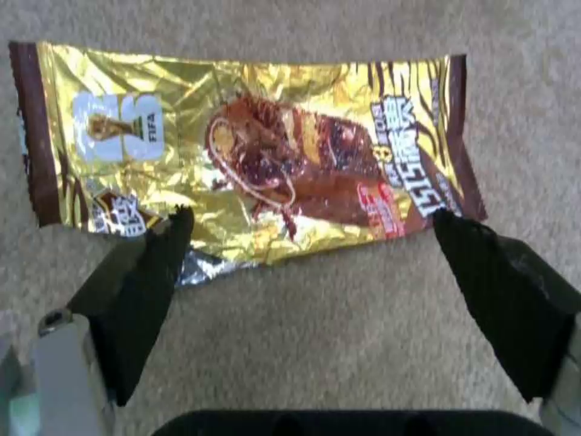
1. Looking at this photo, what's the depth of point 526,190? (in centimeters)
19.1 cm
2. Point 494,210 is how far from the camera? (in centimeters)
18.0 cm
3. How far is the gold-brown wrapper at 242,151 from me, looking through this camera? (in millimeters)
139 mm
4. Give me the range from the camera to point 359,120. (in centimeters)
16.1 cm
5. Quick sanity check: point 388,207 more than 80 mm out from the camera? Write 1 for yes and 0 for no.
1
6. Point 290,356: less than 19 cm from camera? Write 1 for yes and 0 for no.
1
